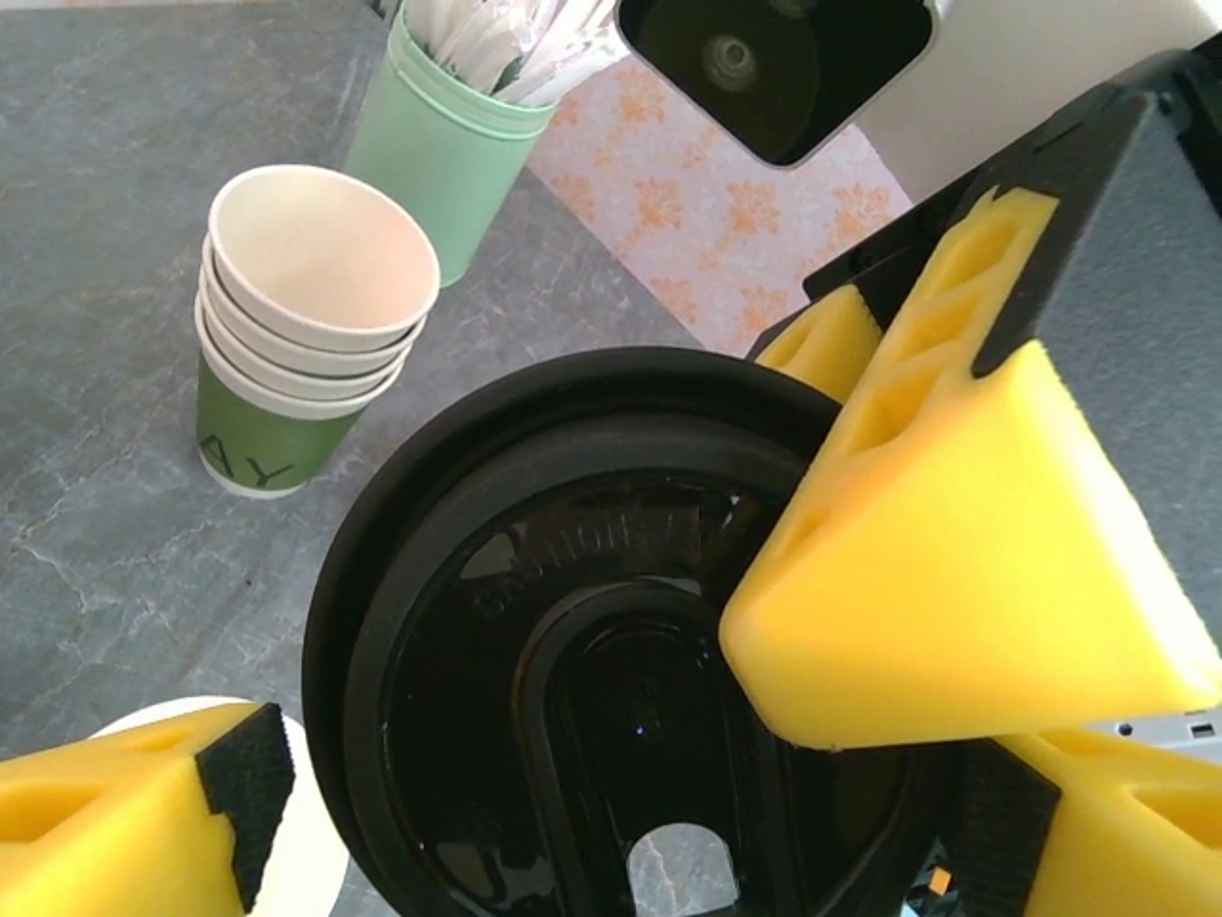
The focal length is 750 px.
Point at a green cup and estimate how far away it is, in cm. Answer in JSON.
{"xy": [443, 148], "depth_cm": 44.2}
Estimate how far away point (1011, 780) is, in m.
0.08
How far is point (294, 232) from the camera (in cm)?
31.5
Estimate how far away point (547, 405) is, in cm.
9.3
